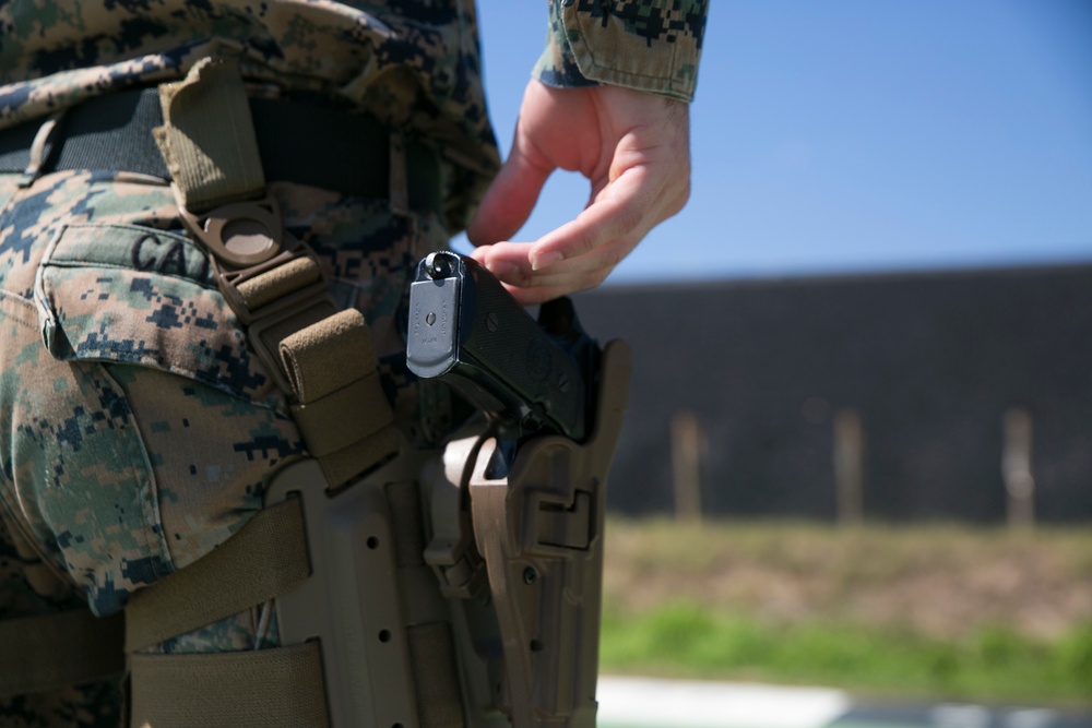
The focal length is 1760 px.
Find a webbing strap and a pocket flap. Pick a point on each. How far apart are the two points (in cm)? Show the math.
Webbing strap: pixel (273, 274), depth ≈ 76.6 cm
Pocket flap: pixel (144, 308), depth ≈ 74.6 cm
Difference across the image ≈ 5.4 cm
Depth difference = 76.6 − 74.6 = 2.0 cm
Straight-line distance = √(difference across the image² + depth difference²) = √(5.4² + 2.0²) = 5.8 cm
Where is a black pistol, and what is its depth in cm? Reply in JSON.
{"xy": [500, 349], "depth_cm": 76.7}
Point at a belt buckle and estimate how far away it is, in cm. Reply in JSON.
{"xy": [253, 259], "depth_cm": 76.9}
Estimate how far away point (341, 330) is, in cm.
76.7
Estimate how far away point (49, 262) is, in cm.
75.3
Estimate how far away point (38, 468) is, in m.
0.751
